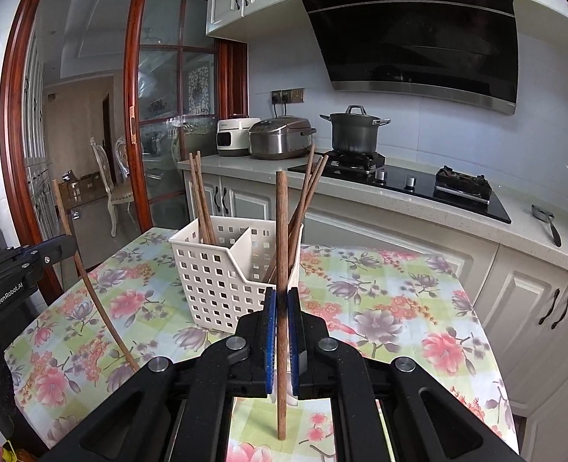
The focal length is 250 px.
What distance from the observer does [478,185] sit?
625 mm

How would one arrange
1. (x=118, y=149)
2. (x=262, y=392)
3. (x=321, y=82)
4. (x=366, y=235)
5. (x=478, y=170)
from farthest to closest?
(x=118, y=149)
(x=321, y=82)
(x=478, y=170)
(x=366, y=235)
(x=262, y=392)

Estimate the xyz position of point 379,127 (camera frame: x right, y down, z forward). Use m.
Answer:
(0.490, -0.527, 1.115)

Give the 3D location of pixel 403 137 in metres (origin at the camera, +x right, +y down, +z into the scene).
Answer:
(0.589, -0.463, 1.053)

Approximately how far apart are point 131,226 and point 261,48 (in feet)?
7.781

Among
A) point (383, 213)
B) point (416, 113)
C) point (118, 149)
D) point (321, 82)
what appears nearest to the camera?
point (383, 213)

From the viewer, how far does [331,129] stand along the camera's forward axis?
51.10 inches

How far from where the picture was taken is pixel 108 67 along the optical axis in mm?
3007

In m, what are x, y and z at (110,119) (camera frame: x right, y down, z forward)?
(-3.517, -2.300, 3.735)

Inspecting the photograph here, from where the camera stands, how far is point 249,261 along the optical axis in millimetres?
339

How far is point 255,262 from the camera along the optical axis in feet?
1.155

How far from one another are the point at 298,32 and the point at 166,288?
1.549 metres

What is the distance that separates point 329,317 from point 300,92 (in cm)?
136.4

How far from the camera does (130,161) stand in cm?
119.5

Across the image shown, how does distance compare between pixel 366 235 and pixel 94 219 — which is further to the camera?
pixel 94 219

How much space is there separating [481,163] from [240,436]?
1.265 meters

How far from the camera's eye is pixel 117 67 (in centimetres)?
313.6

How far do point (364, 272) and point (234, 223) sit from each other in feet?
0.927

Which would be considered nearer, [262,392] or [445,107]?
[262,392]

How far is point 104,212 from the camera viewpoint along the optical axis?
3.050 meters

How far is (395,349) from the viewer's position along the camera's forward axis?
0.293 m

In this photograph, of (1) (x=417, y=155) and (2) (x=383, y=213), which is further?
(1) (x=417, y=155)

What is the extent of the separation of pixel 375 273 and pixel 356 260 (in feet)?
0.186
